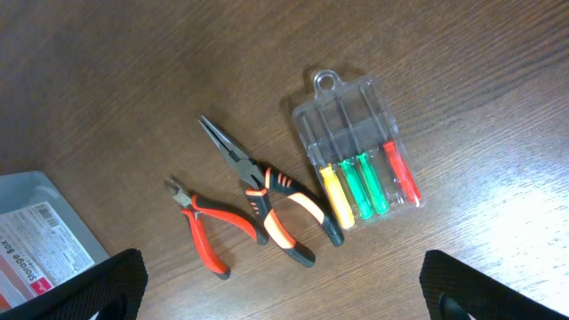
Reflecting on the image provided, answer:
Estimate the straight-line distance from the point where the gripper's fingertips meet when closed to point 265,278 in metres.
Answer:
0.213

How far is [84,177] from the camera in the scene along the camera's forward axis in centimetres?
30.9

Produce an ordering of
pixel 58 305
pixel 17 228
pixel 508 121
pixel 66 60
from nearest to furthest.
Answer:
1. pixel 58 305
2. pixel 508 121
3. pixel 17 228
4. pixel 66 60

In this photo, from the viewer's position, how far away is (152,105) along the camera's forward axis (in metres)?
0.277

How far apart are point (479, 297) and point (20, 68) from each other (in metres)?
0.415

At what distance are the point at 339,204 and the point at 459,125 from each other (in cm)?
11.4

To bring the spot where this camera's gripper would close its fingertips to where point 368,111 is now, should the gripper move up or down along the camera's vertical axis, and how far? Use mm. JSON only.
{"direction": "up", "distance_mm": 73}

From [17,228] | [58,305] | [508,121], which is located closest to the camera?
[58,305]

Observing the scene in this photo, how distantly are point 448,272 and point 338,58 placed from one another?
19.3 cm

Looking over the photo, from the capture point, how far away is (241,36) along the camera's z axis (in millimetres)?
248

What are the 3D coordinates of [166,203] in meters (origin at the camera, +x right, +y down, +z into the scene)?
(-0.118, 0.045, 0.294)

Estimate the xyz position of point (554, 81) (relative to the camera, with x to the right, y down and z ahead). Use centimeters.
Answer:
(20.0, -5.7, 21.0)

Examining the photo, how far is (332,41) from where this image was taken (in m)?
0.234

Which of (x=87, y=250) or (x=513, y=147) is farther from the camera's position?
(x=87, y=250)

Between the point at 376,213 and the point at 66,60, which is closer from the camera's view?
the point at 376,213

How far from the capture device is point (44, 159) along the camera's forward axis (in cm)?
31.5

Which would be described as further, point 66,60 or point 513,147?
point 66,60

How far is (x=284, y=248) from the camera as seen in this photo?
0.260 metres

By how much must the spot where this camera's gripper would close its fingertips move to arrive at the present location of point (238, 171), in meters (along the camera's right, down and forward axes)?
(-0.038, -0.024, 0.163)

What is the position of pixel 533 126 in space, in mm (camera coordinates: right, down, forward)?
(192, -25, 218)

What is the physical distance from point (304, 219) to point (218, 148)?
10.4 centimetres

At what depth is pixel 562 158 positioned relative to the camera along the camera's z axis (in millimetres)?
219

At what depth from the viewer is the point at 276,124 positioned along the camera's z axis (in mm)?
256

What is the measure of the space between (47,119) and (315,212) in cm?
29.7

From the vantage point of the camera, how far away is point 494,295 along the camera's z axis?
6.4 cm

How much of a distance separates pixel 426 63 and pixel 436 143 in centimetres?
6.4

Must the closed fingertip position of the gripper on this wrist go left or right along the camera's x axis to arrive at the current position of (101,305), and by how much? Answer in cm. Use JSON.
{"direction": "left", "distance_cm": 4.6}
